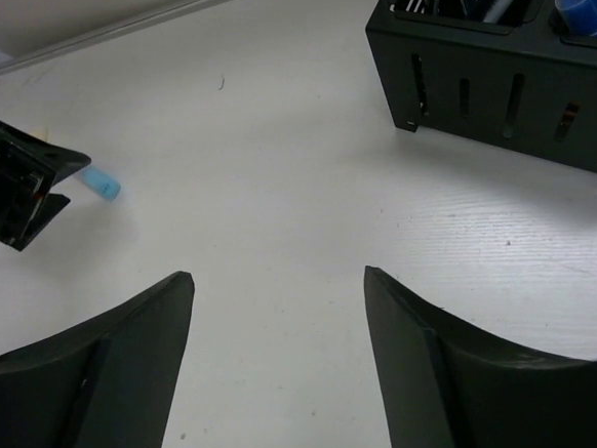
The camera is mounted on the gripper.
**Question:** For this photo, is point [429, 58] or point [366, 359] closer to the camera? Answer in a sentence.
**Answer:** It looks like point [429, 58] is nearer.

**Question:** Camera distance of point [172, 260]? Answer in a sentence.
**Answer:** Its depth is about 420 millimeters.

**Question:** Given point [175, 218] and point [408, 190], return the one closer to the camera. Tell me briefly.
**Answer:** Point [408, 190], I think.

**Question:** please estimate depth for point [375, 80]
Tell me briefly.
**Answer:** 390 millimeters or so.

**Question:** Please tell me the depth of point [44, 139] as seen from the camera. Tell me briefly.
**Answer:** Somewhere near 557 millimeters.

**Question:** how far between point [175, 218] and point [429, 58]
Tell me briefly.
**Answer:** Estimated: 296 millimeters.

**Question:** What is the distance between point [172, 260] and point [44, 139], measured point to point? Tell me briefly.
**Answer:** About 306 millimeters.

